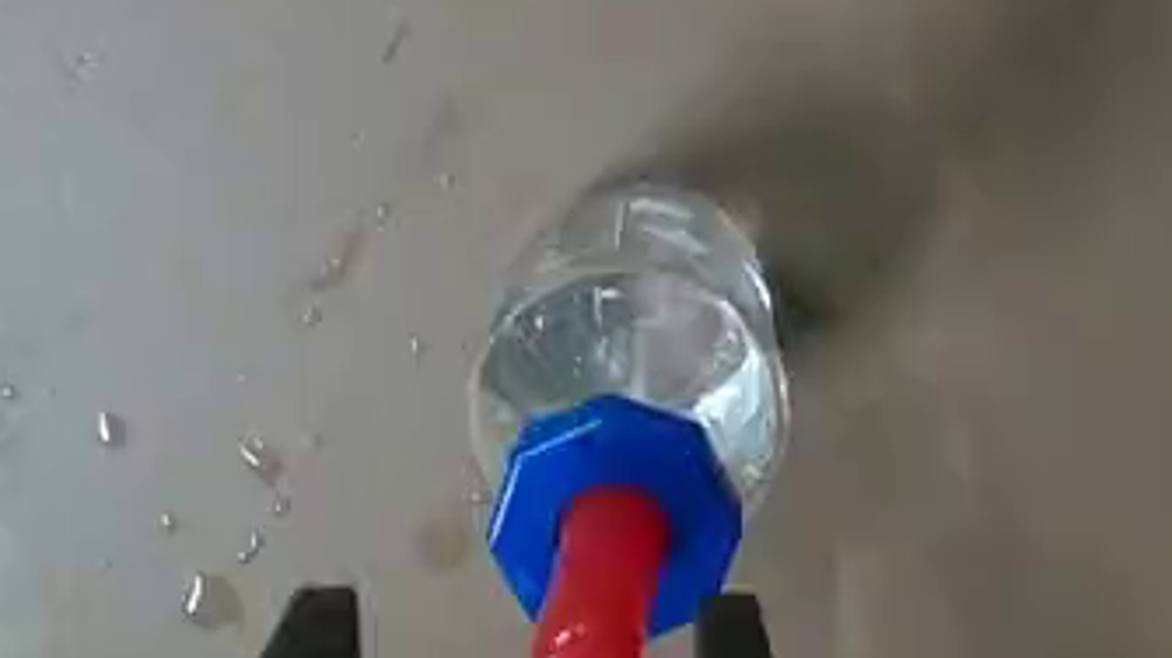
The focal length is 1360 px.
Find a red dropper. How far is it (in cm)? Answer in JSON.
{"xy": [613, 544], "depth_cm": 17.7}
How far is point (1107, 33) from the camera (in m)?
0.277
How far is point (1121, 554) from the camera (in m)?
0.305
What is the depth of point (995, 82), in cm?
28.0
